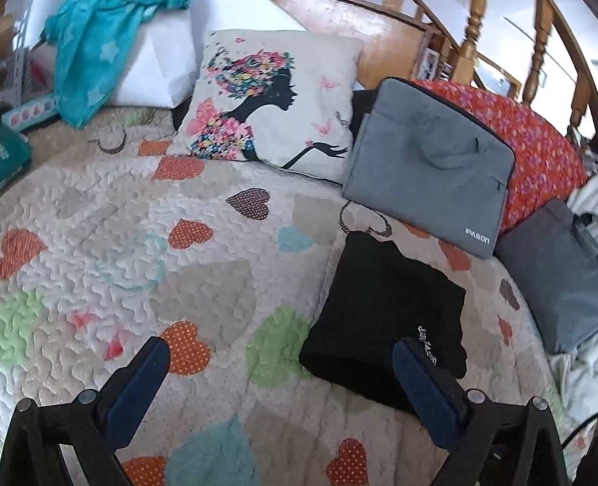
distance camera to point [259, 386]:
206 mm
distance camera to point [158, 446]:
138 mm
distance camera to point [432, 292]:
293 mm
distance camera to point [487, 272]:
460 mm
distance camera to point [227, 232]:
359 mm
